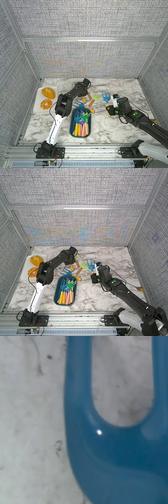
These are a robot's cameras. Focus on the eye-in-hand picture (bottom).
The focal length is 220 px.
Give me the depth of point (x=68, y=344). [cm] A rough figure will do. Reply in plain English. Point (x=68, y=344) lies at roughly 9 cm from the camera.
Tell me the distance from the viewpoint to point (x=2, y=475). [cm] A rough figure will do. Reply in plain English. Measured from the camera, point (x=2, y=475) is 11 cm away.
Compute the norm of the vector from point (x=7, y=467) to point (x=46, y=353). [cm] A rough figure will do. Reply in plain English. In the real scene, point (x=7, y=467) and point (x=46, y=353) are separated by 4 cm, point to point.
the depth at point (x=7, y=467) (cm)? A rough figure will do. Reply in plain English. From the viewpoint of this photo, point (x=7, y=467) is 10 cm away.
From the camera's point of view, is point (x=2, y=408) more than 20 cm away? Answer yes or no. No.
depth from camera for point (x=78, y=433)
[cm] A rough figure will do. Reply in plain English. In camera coordinates, point (x=78, y=433) has a depth of 9 cm.
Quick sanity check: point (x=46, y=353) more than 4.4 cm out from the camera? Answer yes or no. Yes.
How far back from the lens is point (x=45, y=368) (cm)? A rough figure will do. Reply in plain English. The range from the camera to point (x=45, y=368) is 9 cm.
